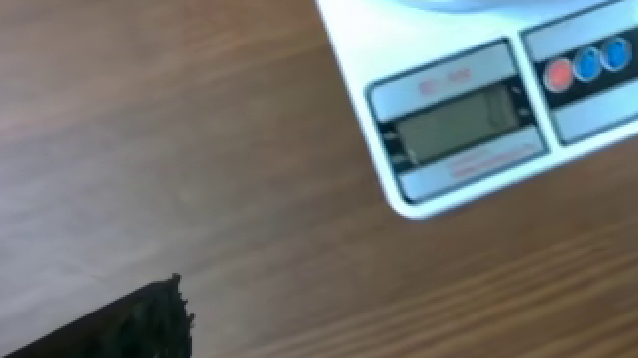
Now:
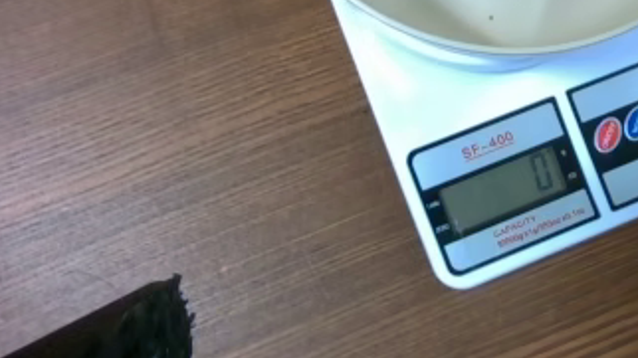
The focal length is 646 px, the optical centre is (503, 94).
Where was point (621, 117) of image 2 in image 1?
[571, 59]
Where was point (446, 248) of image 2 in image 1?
[402, 178]
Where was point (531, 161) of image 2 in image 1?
[486, 97]
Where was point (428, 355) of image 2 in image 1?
[383, 282]
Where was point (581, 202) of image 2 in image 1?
[532, 138]
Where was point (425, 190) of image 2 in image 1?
[382, 122]
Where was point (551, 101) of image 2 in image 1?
[505, 41]
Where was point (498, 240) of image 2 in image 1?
[452, 172]
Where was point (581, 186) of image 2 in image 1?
[532, 123]
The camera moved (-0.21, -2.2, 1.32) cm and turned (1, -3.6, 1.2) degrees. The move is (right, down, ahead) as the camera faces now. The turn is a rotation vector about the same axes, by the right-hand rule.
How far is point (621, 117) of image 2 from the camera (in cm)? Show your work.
Match in image 1: (571, 59)
Lens distortion: small
Without the rotation = (571, 59) rotated by (-1, 3.6, -1.2) degrees = (612, 68)
Shift in y = 68 - 117 = -49 px
Pixels from centre = 68 - 94 = -26 px
Depth = (focal length * move down - pixels from centre * move ahead) / shift = (646 * (-2.2) - (-26) * 1.32) / (-49) = (-1421.2 - (-34.32)) / (-49) = -1386.88 / (-49) = 28.3 cm
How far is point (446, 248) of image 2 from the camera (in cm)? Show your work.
Match in image 1: (402, 178)
Lens distortion: small
Without the rotation = (402, 178) rotated by (-1, 3.6, -1.2) degrees = (445, 190)
Shift in y = 190 - 248 = -58 px
Pixels from centre = 190 - 94 = 96 px
Depth = (focal length * move down - pixels from centre * move ahead) / shift = (646 * (-2.2) - 96 * 1.32) / (-58) = (-1421.2 - 126.72) / (-58) = -1547.92 / (-58) = 26.7 cm
